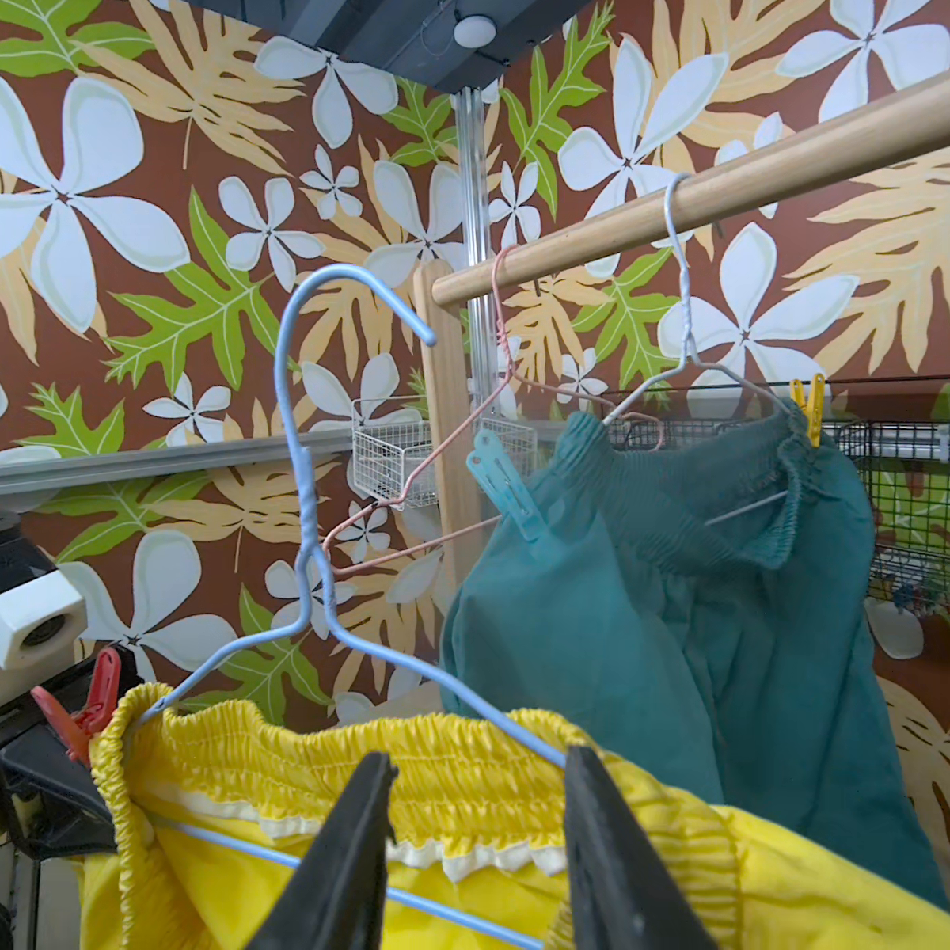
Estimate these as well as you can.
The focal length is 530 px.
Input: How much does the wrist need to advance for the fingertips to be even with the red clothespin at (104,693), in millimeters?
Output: 123
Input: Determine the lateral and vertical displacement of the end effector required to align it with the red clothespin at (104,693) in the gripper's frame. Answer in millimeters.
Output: 181 to the left; 116 down
